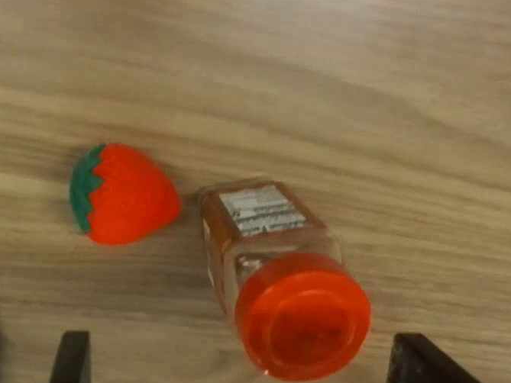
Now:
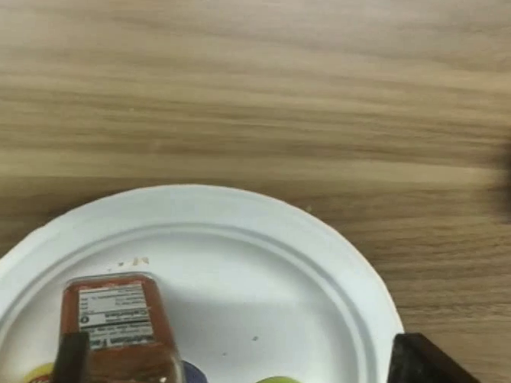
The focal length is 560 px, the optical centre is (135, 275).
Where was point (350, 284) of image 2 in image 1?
out of view
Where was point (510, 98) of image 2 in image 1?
[61, 120]
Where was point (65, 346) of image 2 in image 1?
on the gripper
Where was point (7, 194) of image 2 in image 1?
out of view
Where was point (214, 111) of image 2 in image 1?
out of view
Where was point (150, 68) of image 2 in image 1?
out of view
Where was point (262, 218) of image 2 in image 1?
out of view
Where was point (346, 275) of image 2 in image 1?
out of view
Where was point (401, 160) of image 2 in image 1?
out of view
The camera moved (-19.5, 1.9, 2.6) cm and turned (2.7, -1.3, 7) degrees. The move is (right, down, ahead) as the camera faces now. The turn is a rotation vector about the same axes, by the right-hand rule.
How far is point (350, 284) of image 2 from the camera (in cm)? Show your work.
Match in image 1: out of view, so can't triangulate
Estimated depth ≈ 24.4 cm
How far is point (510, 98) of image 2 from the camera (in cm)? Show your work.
Match in image 1: (61, 120)
Lens distortion: small
Without the rotation = (61, 120) rotated by (-2.7, 1.3, -7) degrees = (58, 158)
Parallax in x = 58 − 510 = -452 px
Pixels from centre = 58 − 135 = -77 px
Depth = (focal length × move right − pixels from centre × move ahead) ÷ parallax = (560 × (-19.5) − (-77) × 2.6) ÷ (-452) = (-10920 − (-200.2)) ÷ (-452) = -10719.8 ÷ (-452) = 23.7 cm
